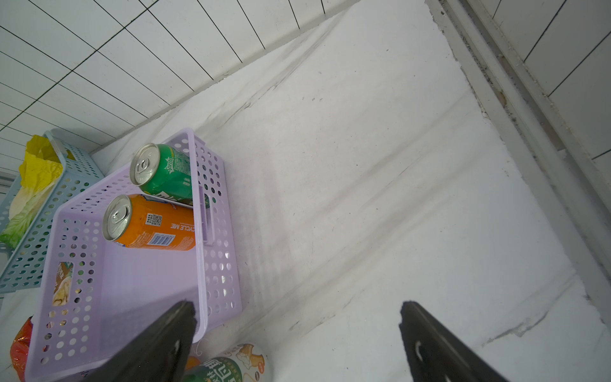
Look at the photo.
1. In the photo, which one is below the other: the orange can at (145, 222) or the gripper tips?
the gripper tips
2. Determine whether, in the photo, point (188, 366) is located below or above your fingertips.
below
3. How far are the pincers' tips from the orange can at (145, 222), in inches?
10.3 inches
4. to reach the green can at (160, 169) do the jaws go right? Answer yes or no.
no
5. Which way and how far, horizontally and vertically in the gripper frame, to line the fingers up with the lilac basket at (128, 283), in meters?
left by 0.311 meters, down by 0.226 meters
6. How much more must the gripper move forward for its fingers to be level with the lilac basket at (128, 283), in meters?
0.213 meters
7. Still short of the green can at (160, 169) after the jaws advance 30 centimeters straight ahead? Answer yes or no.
no
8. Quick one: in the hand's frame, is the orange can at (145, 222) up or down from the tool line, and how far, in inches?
down by 2.6 inches
